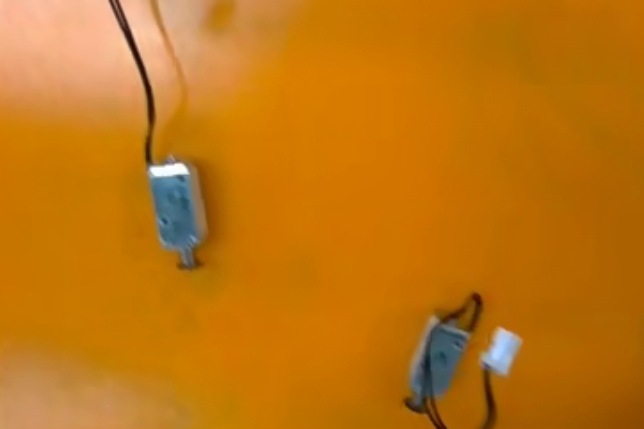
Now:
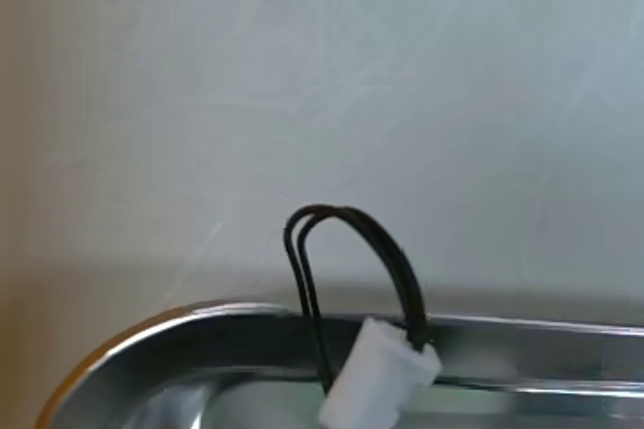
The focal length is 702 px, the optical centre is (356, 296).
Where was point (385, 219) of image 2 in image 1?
out of view
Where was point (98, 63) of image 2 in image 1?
out of view
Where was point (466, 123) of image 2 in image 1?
out of view
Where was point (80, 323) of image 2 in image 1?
out of view
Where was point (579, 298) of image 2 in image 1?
out of view
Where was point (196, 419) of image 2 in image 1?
out of view
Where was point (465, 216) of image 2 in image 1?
out of view
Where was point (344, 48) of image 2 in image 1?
out of view
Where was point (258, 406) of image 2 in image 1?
out of view
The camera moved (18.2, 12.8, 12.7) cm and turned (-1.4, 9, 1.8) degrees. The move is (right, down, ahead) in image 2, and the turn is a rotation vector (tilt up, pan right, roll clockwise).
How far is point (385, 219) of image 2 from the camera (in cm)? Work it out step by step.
Match in image 1: out of view, so can't triangulate
Depth by eye ≈ 14.2 cm
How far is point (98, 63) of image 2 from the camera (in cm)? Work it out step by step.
Match in image 1: out of view, so can't triangulate
Depth by eye ≈ 12.5 cm
